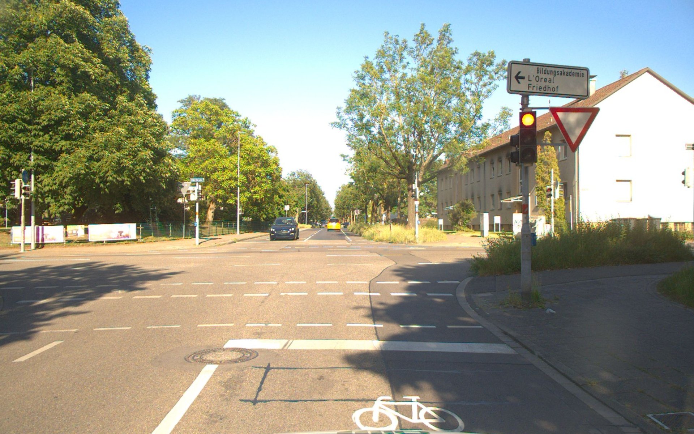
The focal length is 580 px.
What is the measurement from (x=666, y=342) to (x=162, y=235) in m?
32.3

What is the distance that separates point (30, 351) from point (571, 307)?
7.54 meters

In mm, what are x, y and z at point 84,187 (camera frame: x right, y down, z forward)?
(-13377, -1212, 29105)

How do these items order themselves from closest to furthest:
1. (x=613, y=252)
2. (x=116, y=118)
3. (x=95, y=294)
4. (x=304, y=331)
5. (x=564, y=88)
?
(x=304, y=331), (x=564, y=88), (x=95, y=294), (x=613, y=252), (x=116, y=118)

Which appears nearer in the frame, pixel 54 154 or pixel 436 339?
pixel 436 339

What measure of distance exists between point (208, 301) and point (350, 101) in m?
29.3

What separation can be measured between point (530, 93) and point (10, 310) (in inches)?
377

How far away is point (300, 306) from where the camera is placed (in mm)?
9702

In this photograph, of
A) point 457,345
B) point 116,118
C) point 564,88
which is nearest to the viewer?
point 457,345

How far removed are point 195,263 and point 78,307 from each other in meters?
9.32

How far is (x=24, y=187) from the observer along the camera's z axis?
91.4ft

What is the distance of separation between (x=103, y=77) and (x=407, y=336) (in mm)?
32408

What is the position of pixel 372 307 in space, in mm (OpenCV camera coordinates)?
(336, 1494, 9697)

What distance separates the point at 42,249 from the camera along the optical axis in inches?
1164

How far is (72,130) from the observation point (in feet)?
95.4

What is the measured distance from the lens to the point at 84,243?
3110 centimetres

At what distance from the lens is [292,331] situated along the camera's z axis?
7695 millimetres

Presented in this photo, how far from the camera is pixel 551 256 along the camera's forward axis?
14.3 meters

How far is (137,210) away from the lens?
32.1 metres

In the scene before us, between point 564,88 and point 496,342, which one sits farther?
point 564,88

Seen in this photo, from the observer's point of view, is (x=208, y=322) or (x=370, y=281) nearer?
(x=208, y=322)

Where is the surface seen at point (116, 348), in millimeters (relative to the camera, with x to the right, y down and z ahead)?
(-2765, 1510, 6847)

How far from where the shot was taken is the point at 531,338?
730cm
